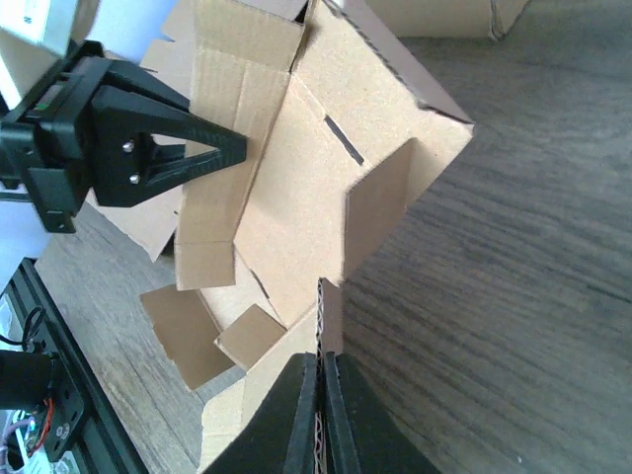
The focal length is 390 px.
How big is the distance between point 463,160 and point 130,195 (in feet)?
0.746

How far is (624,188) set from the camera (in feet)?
0.728

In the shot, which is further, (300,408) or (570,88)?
(570,88)

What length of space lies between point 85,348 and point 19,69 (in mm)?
386

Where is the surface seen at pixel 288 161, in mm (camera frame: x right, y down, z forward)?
(-14, -43, 221)

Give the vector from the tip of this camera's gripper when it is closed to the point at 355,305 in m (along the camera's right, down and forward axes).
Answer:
(0.029, 0.017, 0.194)

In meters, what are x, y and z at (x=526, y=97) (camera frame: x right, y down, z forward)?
(0.153, -0.101, 0.275)

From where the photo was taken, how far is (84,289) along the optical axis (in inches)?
20.41

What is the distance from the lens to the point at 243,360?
25.4cm

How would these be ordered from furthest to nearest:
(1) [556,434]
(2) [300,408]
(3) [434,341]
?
(3) [434,341]
(1) [556,434]
(2) [300,408]

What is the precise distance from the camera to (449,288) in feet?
0.839

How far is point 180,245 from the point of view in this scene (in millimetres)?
270

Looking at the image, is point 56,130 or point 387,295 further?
point 387,295

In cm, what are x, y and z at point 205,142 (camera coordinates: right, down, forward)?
(-6.0, -5.2, 21.3)

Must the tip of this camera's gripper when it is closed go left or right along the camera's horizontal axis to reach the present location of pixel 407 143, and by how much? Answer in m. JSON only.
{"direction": "right", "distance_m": 0.032}

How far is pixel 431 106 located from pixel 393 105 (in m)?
0.018

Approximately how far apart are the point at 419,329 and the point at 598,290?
104 mm

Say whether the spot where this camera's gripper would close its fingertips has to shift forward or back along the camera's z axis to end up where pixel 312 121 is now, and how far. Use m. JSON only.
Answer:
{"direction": "forward", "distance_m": 0.098}

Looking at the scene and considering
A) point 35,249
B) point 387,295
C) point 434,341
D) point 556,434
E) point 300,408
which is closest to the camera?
point 300,408

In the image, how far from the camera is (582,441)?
19.2 centimetres

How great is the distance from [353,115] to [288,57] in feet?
0.145

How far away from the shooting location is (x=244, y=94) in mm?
201

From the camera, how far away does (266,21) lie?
165 mm

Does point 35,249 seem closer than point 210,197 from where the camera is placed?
No

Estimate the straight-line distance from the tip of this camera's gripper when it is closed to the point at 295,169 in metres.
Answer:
0.143

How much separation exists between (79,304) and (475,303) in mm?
497

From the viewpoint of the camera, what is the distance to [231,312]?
30.5 centimetres
